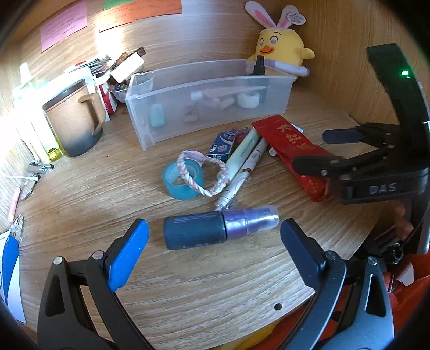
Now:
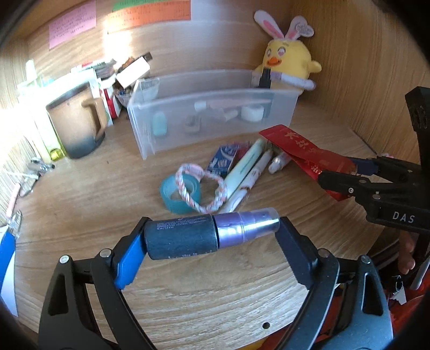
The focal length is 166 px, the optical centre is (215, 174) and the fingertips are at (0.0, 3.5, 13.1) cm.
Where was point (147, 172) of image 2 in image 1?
[148, 162]
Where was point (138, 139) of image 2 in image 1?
[137, 131]
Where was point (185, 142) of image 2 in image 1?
[184, 131]
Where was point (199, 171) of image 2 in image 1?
[200, 157]
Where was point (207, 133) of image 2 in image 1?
[204, 122]
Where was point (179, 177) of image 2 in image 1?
[181, 163]
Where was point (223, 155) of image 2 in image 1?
[222, 140]
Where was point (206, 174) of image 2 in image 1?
[207, 159]
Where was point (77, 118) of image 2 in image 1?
[75, 115]
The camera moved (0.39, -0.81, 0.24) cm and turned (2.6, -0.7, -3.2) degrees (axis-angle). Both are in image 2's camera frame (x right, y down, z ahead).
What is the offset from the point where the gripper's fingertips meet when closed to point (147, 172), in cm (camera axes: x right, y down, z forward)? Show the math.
Match in image 1: (148, 162)
Lens distortion: small
Without the rotation = (148, 162) rotated by (-2.6, 0.7, 3.2) degrees = (151, 166)
Disparity in y = 166 - 172 = -6 px, too small to triangulate
Depth ~ 19.4 cm
Right of the camera ~ -8.5 cm
Down from the camera ~ -0.2 cm
From the fingertips = (right, down, depth) - fingertips = (-8.5, -0.2, 19.4) - (0.0, 3.5, 13.1) = (-8.5, -3.7, 6.3) cm
Is that point where the fingertips would close? no
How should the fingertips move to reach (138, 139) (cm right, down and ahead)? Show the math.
Match in image 1: (137, 131)
Lens distortion: too large to triangulate
Depth ~ 18.7 cm
Right of the camera ~ -9.6 cm
Down from the camera ~ -4.3 cm
From the fingertips = (right, down, depth) - fingertips = (-9.6, -4.3, 18.7) - (0.0, 3.5, 13.1) = (-9.6, -7.8, 5.6) cm
Is that point where the fingertips would close? no
